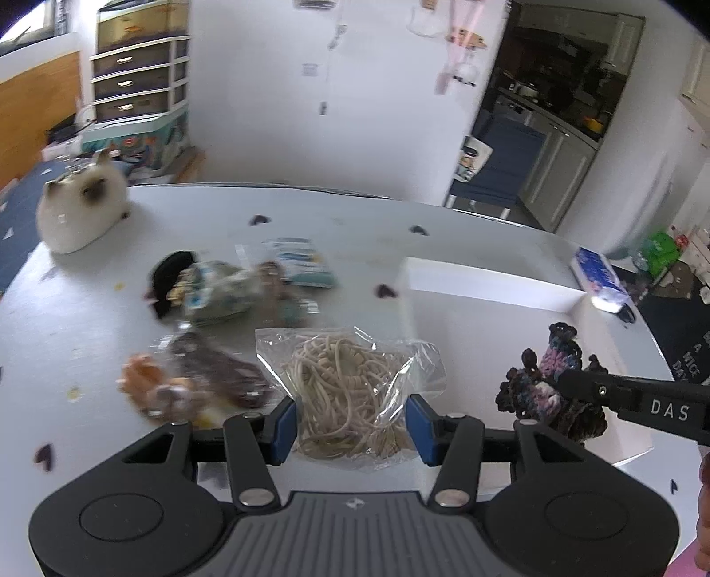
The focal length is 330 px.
The table at [89, 310] and pixel [175, 140]: how much farther off is the second one in millimeters? Leave out the unit.
646
Depth ordering question: pixel [411, 164] in front of pixel [504, 481] relative to the camera? Return a boolean.
False
How far does the cat figurine at [80, 208] lie from the point of view of this shot in millimeters? Leave out the unit.
335
How far away does pixel [311, 291] sit from the point where this was shot in millimeters? Leave out the unit.
396
